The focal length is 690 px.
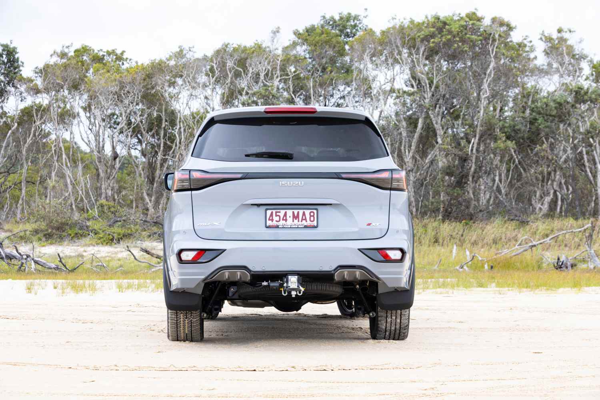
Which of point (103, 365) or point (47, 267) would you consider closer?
point (103, 365)

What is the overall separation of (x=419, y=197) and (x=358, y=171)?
26673mm

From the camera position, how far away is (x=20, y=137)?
43.4 metres

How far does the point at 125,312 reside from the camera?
759 centimetres

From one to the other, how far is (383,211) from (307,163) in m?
0.61

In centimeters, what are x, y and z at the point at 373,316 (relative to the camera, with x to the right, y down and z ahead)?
(57, 91, 537)

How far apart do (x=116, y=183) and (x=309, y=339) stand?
37.9m

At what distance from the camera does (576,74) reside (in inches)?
1551

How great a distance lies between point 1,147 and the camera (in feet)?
144

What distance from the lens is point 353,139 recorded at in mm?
4992

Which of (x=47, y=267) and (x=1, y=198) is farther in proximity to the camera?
(x=1, y=198)

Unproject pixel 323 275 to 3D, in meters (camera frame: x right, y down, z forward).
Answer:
(0.15, 0.50, 4.55)

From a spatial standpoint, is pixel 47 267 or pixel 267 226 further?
pixel 47 267

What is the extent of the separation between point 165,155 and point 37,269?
29.2 metres

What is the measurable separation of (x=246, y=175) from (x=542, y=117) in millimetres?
29871

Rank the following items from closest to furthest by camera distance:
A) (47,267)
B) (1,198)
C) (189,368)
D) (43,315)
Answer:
(189,368), (43,315), (47,267), (1,198)

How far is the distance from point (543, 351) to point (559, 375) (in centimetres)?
98

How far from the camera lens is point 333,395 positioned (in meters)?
3.49

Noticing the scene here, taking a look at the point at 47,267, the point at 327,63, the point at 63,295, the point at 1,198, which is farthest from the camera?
the point at 1,198

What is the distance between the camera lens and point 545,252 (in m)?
17.3

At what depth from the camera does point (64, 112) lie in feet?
135

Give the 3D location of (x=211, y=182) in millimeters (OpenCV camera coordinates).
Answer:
(-601, -117, 4645)

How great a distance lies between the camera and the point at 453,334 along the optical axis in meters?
5.97
